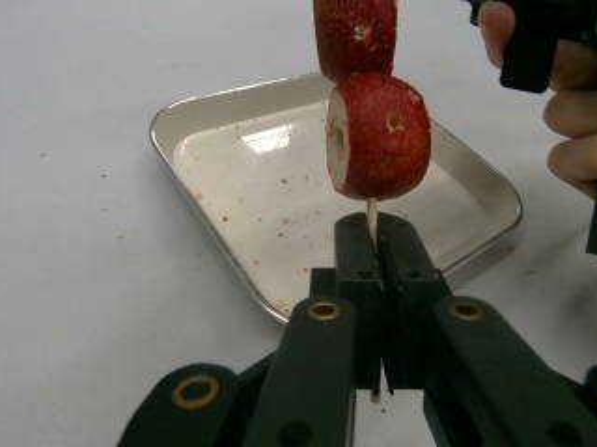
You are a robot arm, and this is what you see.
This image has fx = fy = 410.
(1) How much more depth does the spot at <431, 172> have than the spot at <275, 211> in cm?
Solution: 3.6 centimetres
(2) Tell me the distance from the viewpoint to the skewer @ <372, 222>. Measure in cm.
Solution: 9.7 centimetres
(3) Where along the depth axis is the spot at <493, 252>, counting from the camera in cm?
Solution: 19.7 centimetres
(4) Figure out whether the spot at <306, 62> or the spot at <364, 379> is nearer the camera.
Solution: the spot at <364, 379>
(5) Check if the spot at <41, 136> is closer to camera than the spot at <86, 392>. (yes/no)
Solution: no
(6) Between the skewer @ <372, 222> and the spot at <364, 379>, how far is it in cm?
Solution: 3.7 centimetres
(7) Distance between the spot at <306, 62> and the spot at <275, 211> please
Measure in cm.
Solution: 15.8 centimetres
